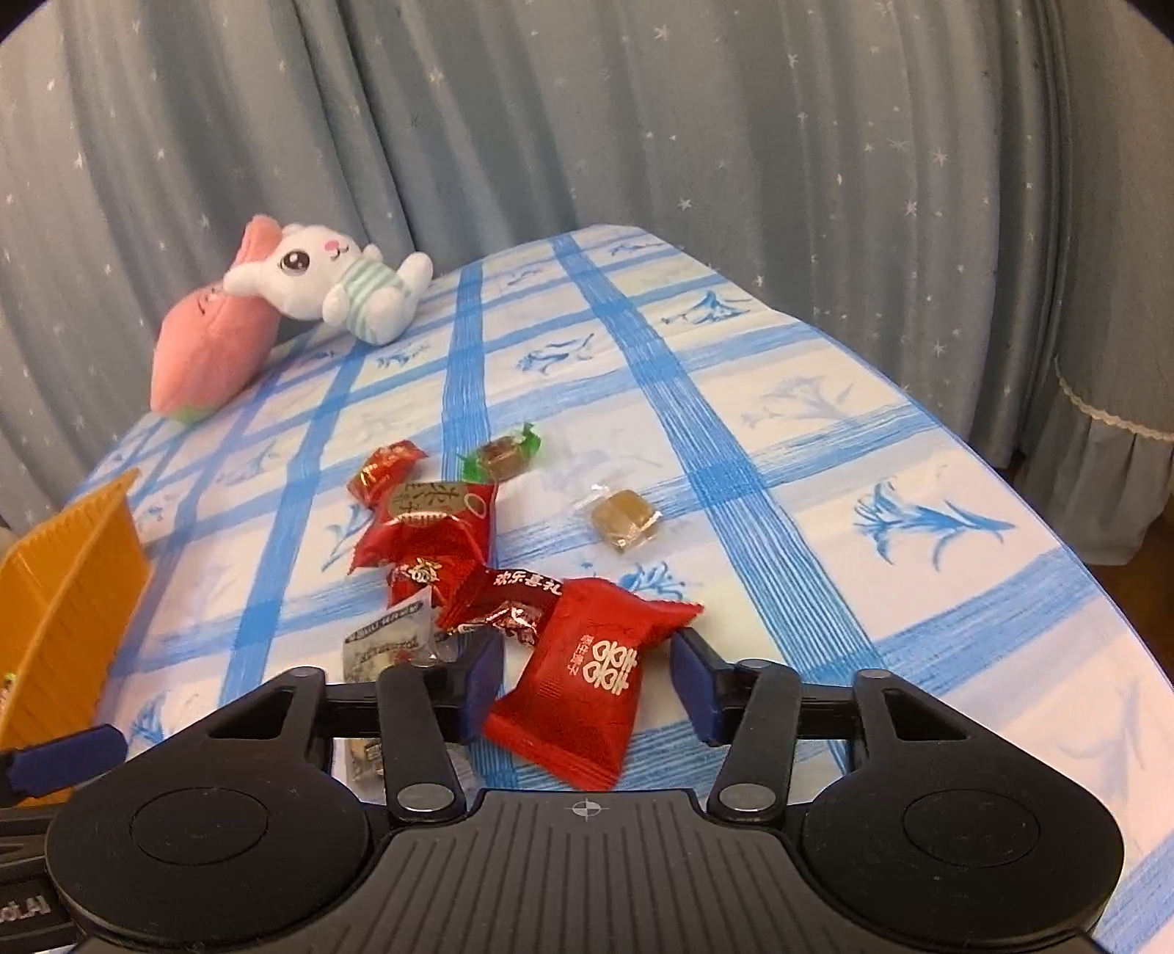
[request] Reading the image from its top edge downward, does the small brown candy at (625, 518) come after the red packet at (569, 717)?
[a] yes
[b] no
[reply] b
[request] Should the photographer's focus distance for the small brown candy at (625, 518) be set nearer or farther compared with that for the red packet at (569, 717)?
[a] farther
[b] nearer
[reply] a
